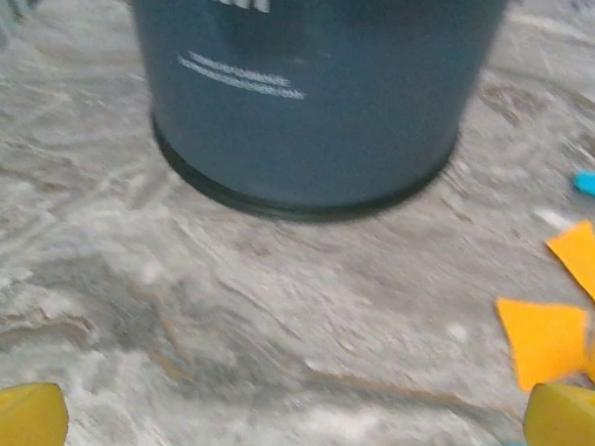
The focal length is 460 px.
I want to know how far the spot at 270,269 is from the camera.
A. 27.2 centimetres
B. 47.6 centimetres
A.
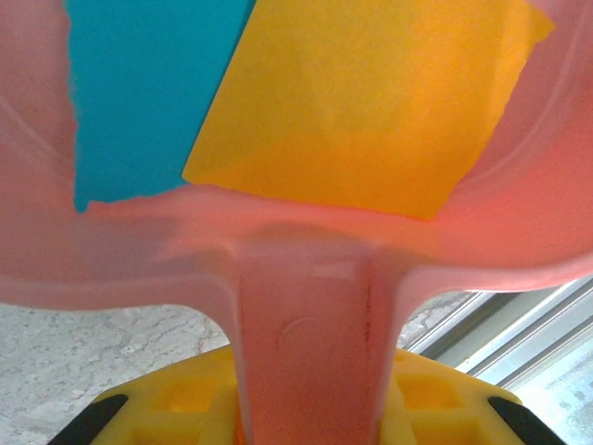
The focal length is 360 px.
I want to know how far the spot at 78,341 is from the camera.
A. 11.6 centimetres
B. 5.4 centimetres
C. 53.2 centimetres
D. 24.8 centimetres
A.
